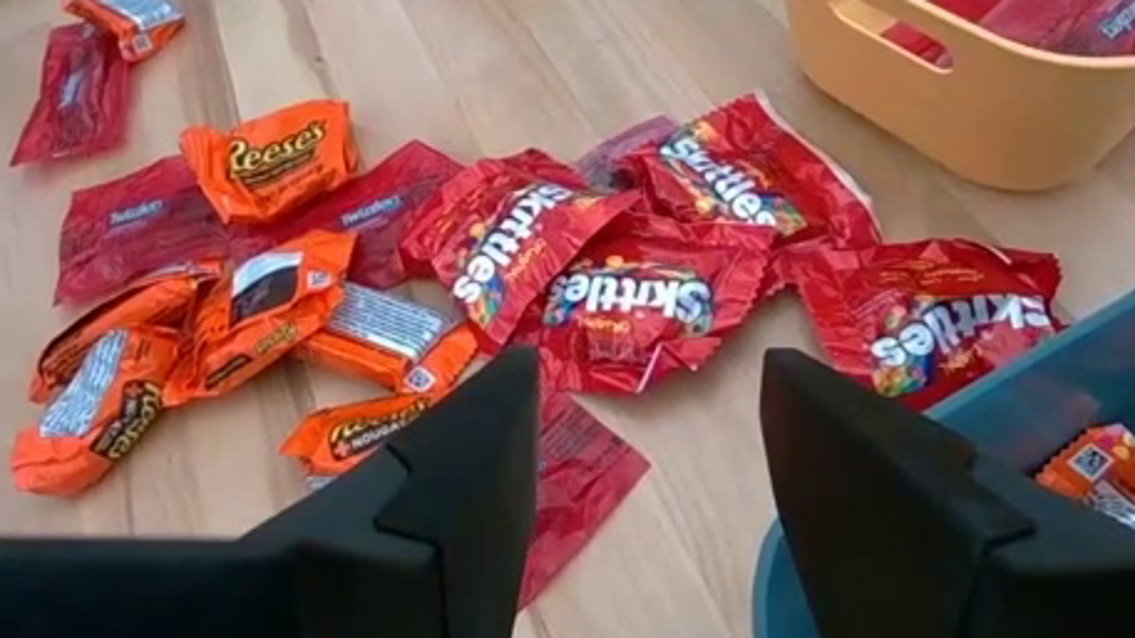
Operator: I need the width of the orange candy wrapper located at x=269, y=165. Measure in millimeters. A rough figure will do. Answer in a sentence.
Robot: My estimate is 63 mm.
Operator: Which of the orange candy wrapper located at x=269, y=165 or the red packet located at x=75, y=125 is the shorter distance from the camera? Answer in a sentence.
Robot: Pretty sure it's the orange candy wrapper.
